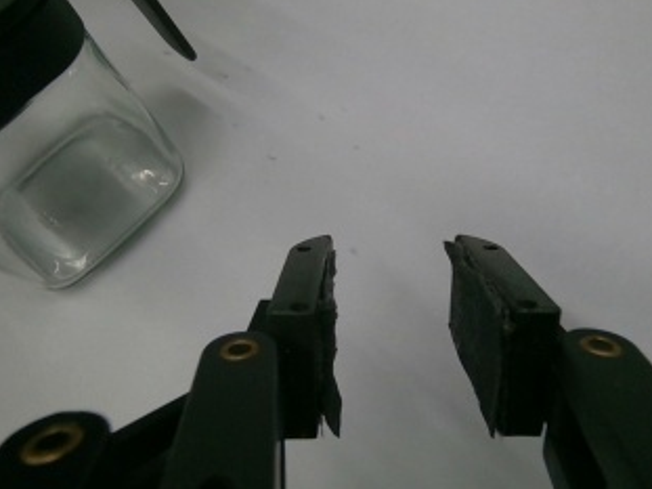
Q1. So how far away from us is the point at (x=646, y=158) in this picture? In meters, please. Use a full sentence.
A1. The point at (x=646, y=158) has a depth from the camera of 0.16 meters.

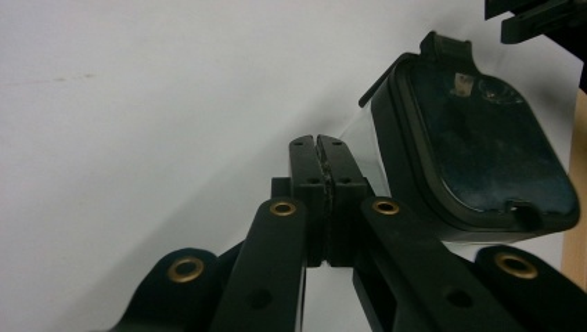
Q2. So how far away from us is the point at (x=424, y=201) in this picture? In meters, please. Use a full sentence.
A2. The point at (x=424, y=201) has a depth from the camera of 0.10 meters.

